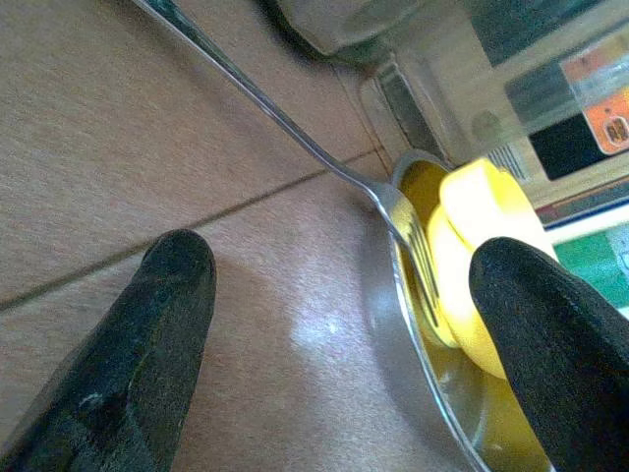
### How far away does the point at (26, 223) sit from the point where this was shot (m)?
About 0.084 m.

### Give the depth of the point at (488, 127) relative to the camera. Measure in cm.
About 26.6 cm.

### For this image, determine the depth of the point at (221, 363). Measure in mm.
About 109 mm.

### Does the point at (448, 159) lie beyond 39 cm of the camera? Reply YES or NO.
NO.

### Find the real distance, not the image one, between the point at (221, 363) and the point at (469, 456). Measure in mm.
About 83 mm.

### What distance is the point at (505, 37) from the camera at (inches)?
About 9.4 in.

